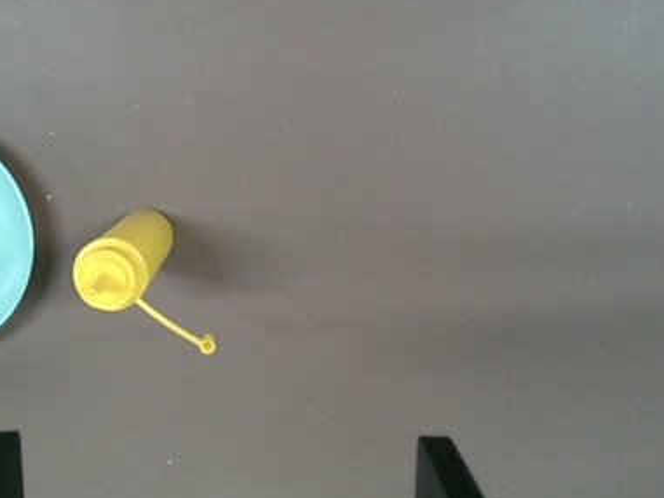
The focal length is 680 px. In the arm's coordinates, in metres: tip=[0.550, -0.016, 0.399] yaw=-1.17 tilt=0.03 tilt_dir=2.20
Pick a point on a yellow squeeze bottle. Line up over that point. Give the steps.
Yellow squeeze bottle: at (119, 263)
Going straight down, the gripper lands at: (267, 217)
Error right in the image ≈ -0.087 m
Error up in the image ≈ -0.006 m
Image right, in the arm's axes = (cos(yaw), sin(yaw)) = (cos(-1.17), sin(-1.17)) = (0.390, -0.921)
Image up, in the arm's axes = (-sin(yaw), cos(yaw)) = (0.921, 0.390)
Move = error right × image right + error up × image up = -0.087 × (0.390, -0.921) + (-0.006) × (0.921, 0.390) = (-0.039, 0.078) m
New position = tip + move = (0.550, -0.016) + (-0.039, 0.078) = (0.511, 0.062) m
Length of the move = √((-0.039)² + 0.078²) = 0.087 m
Lined up to begin with (within 0.02 m)? 0.087 ≥ 0.02, so no
